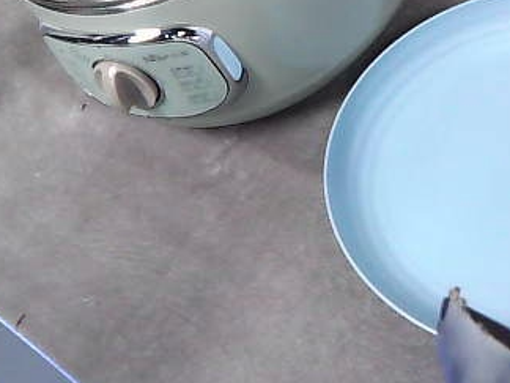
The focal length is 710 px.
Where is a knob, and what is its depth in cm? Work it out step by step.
Position in the image: (126, 87)
Edge pixels: (93, 70), (156, 102)
Apparent size = √((156 − 93)² + (102 − 70)²) = 71 px
Actual size ≈ 3.8 cm
Depth = focal length × actual size / apparent size = 710 × 3.8 / 71 = 38.0 cm
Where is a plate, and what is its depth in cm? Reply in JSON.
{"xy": [504, 158], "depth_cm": 36.9}
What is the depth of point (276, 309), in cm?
39.0
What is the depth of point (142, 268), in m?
0.438
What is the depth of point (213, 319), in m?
0.404
